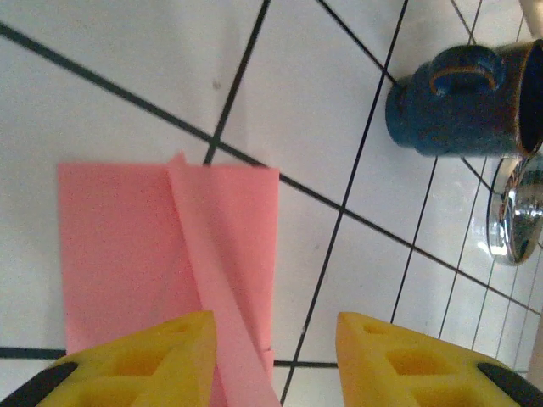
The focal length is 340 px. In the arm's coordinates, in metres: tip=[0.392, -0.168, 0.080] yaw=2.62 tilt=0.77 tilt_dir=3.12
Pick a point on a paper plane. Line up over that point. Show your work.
Paper plane: pixel (170, 254)
Spot straight below the gripper: (170, 268)
Gap right in the picture ~ 0.000 m
Gap up in the picture ~ 0.006 m
Picture right, in the arm's axes = (cos(yaw), sin(yaw)) = (cos(2.62), sin(2.62)) = (-0.867, 0.498)
Picture up, in the arm's axes = (-sin(yaw), cos(yaw)) = (-0.498, -0.867)
Move = gap right * picture right + gap up * picture up = 0.000 * (-0.867, 0.498) + 0.006 * (-0.498, -0.867) = (-0.003, -0.005) m
Goal = tip + move = (0.392, -0.168) + (-0.003, -0.005) = (0.389, -0.173) m
Length of the move = sqrt((-0.003)**2 + (-0.005)**2) = 0.006 m
Lined up already (within 0.02 m)? 0.006 < 0.02, so yes
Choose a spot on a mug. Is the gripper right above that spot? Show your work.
Mug: pixel (462, 102)
Spot straight below the gripper: (170, 268)
Gap right in the picture ~ 0.147 m
Gap up in the picture ~ 0.080 m
Picture right, in the arm's axes = (cos(yaw), sin(yaw)) = (cos(2.62), sin(2.62)) = (-0.867, 0.498)
Picture up, in the arm's axes = (-sin(yaw), cos(yaw)) = (-0.498, -0.867)
Move = gap right * picture right + gap up * picture up = 0.147 * (-0.867, 0.498) + 0.080 * (-0.498, -0.867) = (-0.167, 0.004) m
Goal = tip + move = (0.392, -0.168) + (-0.167, 0.004) = (0.225, -0.164) m
Length of the move = sqrt((-0.167)**2 + 0.004**2) = 0.167 m
Lined up (within 0.02 m)? 0.167 >= 0.02, so no
